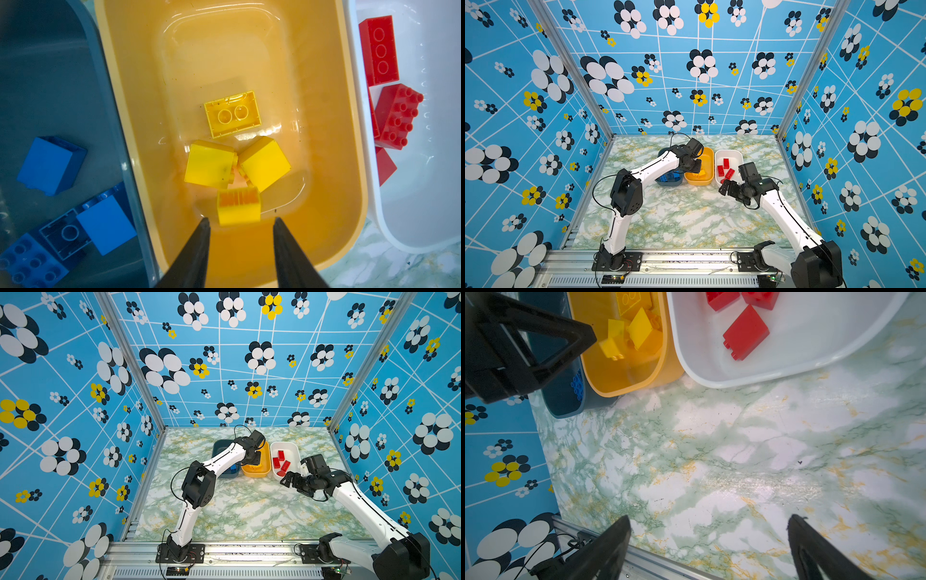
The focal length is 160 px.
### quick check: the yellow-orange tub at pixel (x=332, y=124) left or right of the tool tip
From what I can see, right.

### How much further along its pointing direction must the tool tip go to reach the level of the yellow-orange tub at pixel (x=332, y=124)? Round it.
3 inches ahead.

